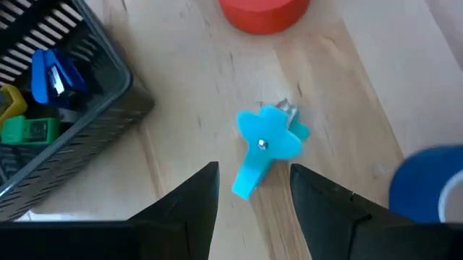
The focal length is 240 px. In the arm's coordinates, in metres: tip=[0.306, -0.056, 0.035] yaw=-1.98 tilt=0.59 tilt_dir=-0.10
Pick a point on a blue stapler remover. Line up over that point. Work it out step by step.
Blue stapler remover: at (58, 82)
Spot straight below the gripper: (259, 174)
Error right in the picture ~ -0.132 m
Error up in the picture ~ 0.061 m
Picture right, in the arm's axes = (cos(yaw), sin(yaw)) = (cos(-1.98), sin(-1.98)) = (-0.398, -0.917)
Picture up, in the arm's axes = (-sin(yaw), cos(yaw)) = (0.917, -0.398)
Move = error right * picture right + error up * picture up = -0.132 * (-0.398, -0.917) + 0.061 * (0.917, -0.398) = (0.108, 0.097) m
Target = tip + move = (0.306, -0.056) + (0.108, 0.097) = (0.414, 0.041) m
Length of the move = sqrt(0.108**2 + 0.097**2) = 0.145 m
Lined up before moving (within 0.02 m)? 0.145 >= 0.02, so no
